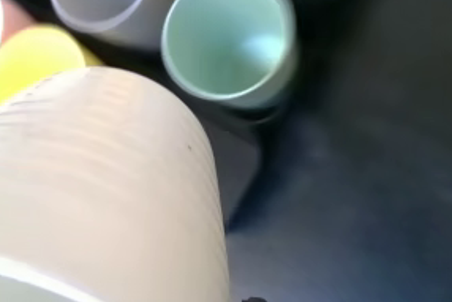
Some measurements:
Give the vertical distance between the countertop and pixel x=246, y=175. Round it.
0 in
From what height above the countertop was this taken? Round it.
14 in
